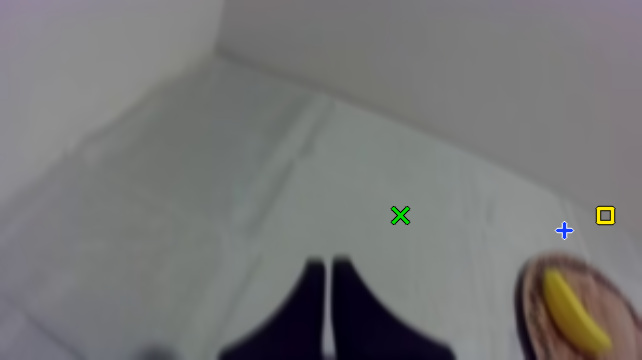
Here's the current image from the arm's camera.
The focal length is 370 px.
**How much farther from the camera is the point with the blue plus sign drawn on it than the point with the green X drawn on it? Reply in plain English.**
That's about 3.9 in.

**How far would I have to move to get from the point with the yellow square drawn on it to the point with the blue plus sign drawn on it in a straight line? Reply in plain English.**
I'd say 8.8 in.

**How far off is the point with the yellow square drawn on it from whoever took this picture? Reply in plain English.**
Roughly 25.6 in.

